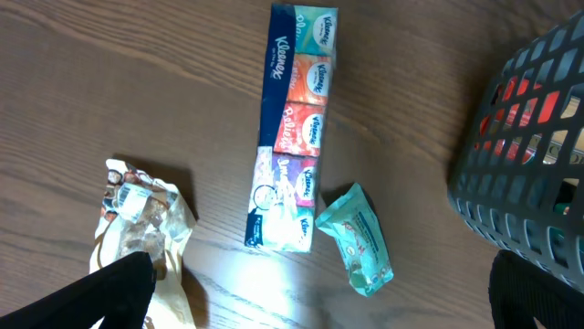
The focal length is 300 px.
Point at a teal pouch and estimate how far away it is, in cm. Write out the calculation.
Position in the image: (348, 222)
Edge pixels: (335, 201), (383, 283)
Apparent size = √((383 − 335)² + (283 − 201)²) = 95 px
Actual size ≈ 11.4 cm
Distance = focal length × actual size ÷ apparent size = 300 × 11.4 ÷ 95 = 36.0 cm
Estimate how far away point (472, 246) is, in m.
0.385
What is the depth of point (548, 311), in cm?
6.3
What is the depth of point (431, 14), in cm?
37.6
